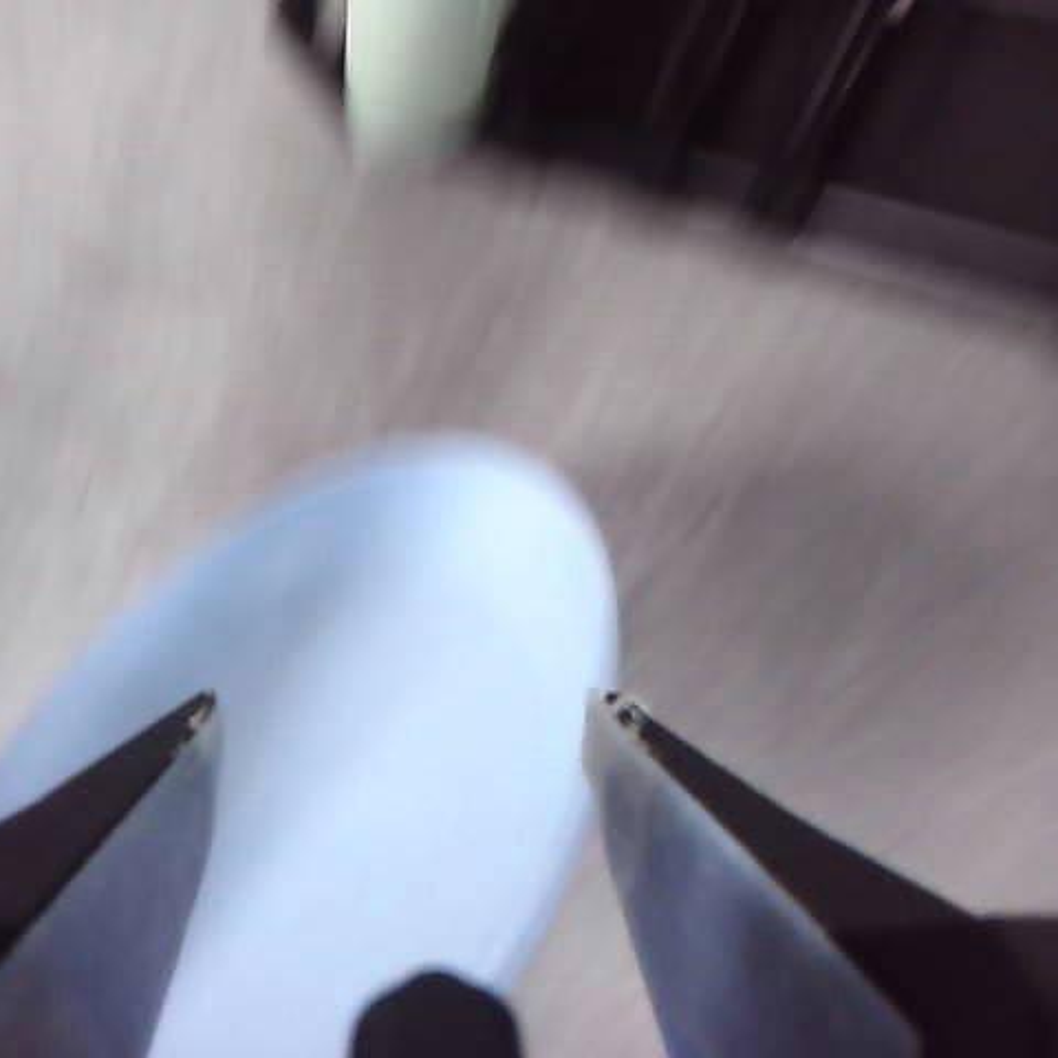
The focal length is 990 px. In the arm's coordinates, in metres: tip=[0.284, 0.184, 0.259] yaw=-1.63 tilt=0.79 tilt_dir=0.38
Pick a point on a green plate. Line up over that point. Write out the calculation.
Green plate: pixel (417, 76)
Spot straight below the gripper: (694, 809)
Error right in the picture ≈ -0.054 m
Error up in the picture ≈ 0.228 m
Picture right, in the arm's axes = (cos(yaw), sin(yaw)) = (cos(-1.63), sin(-1.63)) = (-0.059, -0.998)
Picture up, in the arm's axes = (-sin(yaw), cos(yaw)) = (0.998, -0.059)
Move = error right * picture right + error up * picture up = -0.054 * (-0.059, -0.998) + 0.228 * (0.998, -0.059) = (0.231, 0.040) m
New position = tip + move = (0.284, 0.184) + (0.231, 0.040) = (0.515, 0.224) m
Distance to move = sqrt(0.231^2 + 0.040^2) = 0.234 m
Already lined up (within 0.02 m)? 0.234 >= 0.02, so no
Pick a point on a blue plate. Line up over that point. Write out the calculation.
Blue plate: pixel (386, 598)
Spot straight below the gripper: (694, 809)
Error right in the picture ≈ -0.079 m
Error up in the picture ≈ 0.062 m
Picture right, in the arm's axes = (cos(yaw), sin(yaw)) = (cos(-1.63), sin(-1.63)) = (-0.059, -0.998)
Picture up, in the arm's axes = (-sin(yaw), cos(yaw)) = (0.998, -0.059)
Move = error right * picture right + error up * picture up = -0.079 * (-0.059, -0.998) + 0.062 * (0.998, -0.059) = (0.067, 0.075) m
New position = tip + move = (0.284, 0.184) + (0.067, 0.075) = (0.351, 0.259) m
Distance to move = sqrt(0.067^2 + 0.075^2) = 0.101 m
Already lined up (within 0.02 m)? 0.101 >= 0.02, so no
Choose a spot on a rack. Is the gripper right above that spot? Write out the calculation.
Rack: pixel (935, 113)
Spot straight below the gripper: (694, 809)
Error right in the picture ≈ 0.105 m
Error up in the picture ≈ 0.234 m
Picture right, in the arm's axes = (cos(yaw), sin(yaw)) = (cos(-1.63), sin(-1.63)) = (-0.059, -0.998)
Picture up, in the arm's axes = (-sin(yaw), cos(yaw)) = (0.998, -0.059)
Move = error right * picture right + error up * picture up = 0.105 * (-0.059, -0.998) + 0.234 * (0.998, -0.059) = (0.227, -0.119) m
New position = tip + move = (0.284, 0.184) + (0.227, -0.119) = (0.511, 0.065) m
Distance to move = sqrt(0.227^2 + (-0.119)^2) = 0.256 m
Lined up (within 0.02 m)? 0.256 >= 0.02, so no
